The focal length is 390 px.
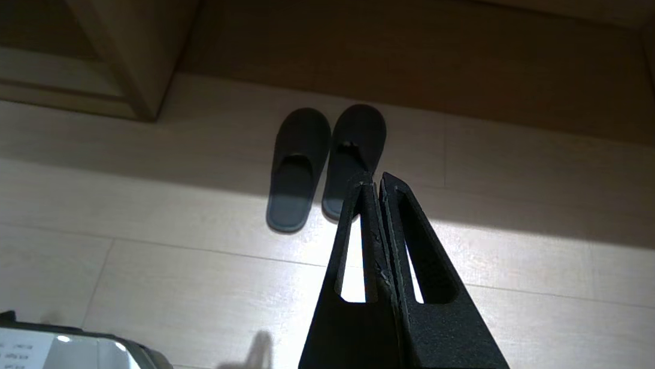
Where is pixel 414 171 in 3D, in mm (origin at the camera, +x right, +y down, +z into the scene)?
(183, -28, 802)

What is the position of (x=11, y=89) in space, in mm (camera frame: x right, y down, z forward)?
(-602, -181, 773)

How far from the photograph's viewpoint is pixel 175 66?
0.870 meters

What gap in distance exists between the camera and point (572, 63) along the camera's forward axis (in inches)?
37.47

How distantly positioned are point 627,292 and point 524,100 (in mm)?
463

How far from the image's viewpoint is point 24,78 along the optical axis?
0.756 metres

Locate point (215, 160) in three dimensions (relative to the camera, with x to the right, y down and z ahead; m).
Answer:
(-0.222, -0.047, 0.789)

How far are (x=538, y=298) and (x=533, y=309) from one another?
0.082 ft

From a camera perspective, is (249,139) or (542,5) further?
(542,5)

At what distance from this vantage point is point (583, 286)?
718 mm

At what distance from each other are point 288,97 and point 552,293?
0.667 meters

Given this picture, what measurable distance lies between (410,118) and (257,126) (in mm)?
332

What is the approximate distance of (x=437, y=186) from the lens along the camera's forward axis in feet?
2.593

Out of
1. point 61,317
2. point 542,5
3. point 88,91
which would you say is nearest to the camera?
point 61,317

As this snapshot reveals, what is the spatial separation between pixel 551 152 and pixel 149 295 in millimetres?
862

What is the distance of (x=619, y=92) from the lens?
0.922 meters

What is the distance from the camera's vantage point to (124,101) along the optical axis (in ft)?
2.512

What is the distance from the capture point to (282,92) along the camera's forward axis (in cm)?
86.6

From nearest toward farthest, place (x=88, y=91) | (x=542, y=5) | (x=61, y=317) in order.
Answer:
(x=61, y=317)
(x=88, y=91)
(x=542, y=5)

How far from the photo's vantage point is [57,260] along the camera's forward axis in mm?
690

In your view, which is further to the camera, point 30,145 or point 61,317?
point 30,145

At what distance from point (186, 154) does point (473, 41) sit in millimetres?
733
